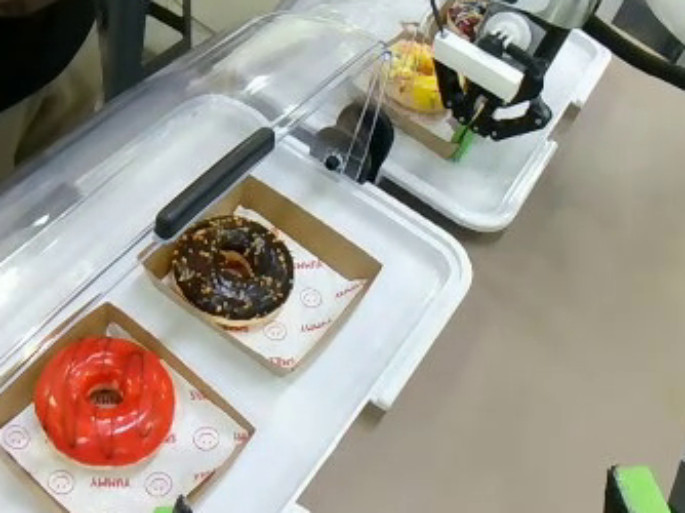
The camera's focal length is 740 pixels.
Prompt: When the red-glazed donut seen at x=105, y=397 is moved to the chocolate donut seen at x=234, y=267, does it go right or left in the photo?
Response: Right

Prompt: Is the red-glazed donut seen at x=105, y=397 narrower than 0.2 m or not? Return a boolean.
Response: True

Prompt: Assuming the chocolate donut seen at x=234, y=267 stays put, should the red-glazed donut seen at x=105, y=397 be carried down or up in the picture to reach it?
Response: Up

